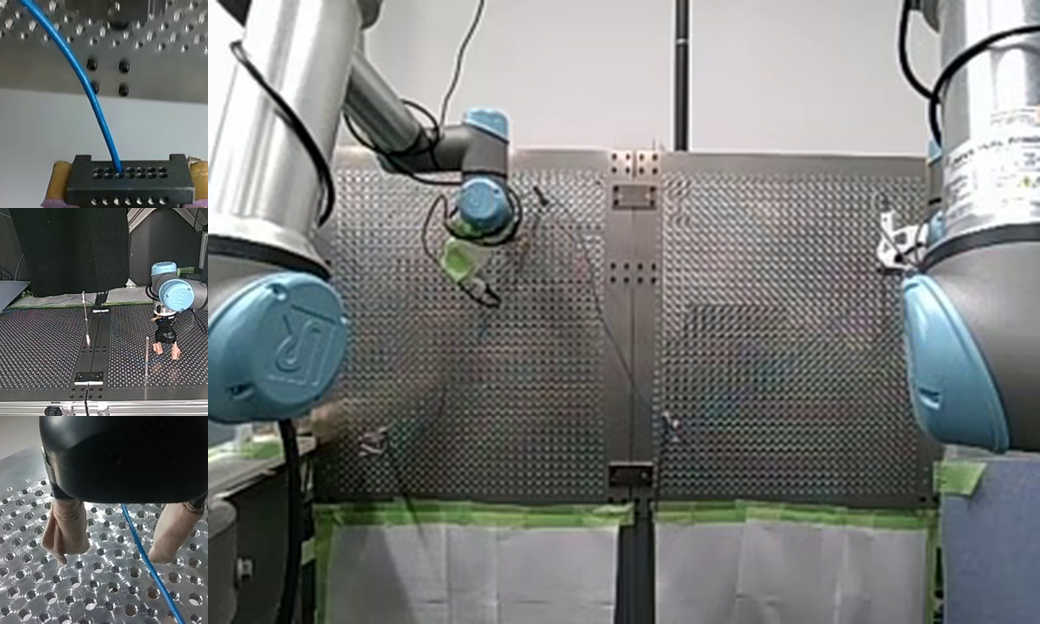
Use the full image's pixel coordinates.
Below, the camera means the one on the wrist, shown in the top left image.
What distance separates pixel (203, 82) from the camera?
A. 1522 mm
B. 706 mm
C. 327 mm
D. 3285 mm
C.
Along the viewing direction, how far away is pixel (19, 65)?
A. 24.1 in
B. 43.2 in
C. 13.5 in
C.
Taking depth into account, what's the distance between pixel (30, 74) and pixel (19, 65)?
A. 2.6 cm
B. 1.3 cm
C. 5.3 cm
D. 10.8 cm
B.
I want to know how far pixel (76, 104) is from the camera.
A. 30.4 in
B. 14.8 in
B.
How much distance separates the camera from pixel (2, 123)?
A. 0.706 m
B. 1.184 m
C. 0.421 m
C.
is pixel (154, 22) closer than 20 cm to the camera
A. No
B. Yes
A.
